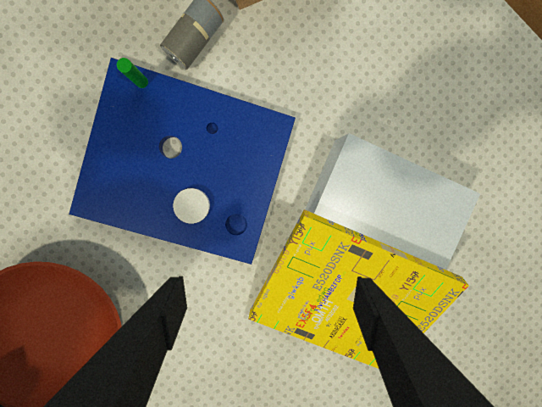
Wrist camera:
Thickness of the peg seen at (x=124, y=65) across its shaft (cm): 1
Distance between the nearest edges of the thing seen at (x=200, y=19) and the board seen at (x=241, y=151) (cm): 1
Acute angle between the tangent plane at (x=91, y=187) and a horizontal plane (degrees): 0
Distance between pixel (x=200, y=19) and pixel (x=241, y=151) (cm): 10
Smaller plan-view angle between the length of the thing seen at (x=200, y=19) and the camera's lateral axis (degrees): 53
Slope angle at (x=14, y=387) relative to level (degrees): 45
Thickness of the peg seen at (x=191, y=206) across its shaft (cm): 3
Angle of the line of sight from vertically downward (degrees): 6
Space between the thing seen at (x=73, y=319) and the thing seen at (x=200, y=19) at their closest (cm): 18
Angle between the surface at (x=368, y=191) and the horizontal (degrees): 0
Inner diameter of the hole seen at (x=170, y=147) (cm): 2
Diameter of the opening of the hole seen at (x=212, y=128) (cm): 1
